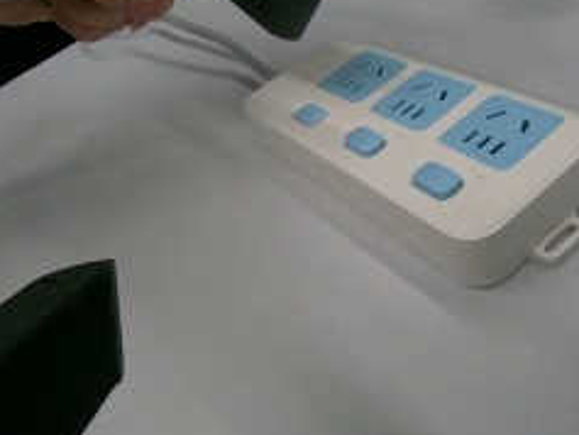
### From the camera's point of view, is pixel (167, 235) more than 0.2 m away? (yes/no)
yes

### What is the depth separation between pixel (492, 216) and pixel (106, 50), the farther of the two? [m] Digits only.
0.331

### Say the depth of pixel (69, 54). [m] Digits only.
0.530

